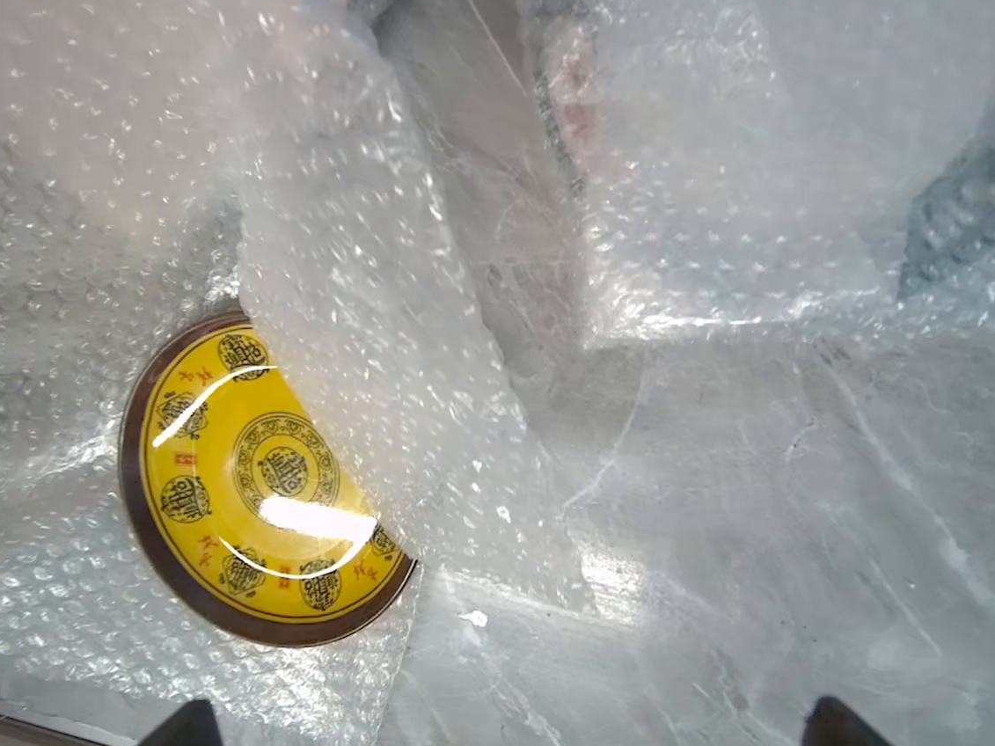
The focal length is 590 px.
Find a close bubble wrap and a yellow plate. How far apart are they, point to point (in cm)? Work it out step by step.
Close bubble wrap: at (3, 79), depth: about 14.7 cm
Yellow plate: at (267, 544), depth: about 28.9 cm
Difference in the image plane: about 14.1 cm
Depth difference = 28.9 - 14.7 = 14.2 cm
Distance = sqrt(difference in the image plane^2 + depth difference^2) = sqrt(14.1^2 + 14.2^2) = 20.0 cm
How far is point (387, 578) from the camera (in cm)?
28.5
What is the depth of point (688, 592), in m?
0.277
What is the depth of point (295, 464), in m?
0.283
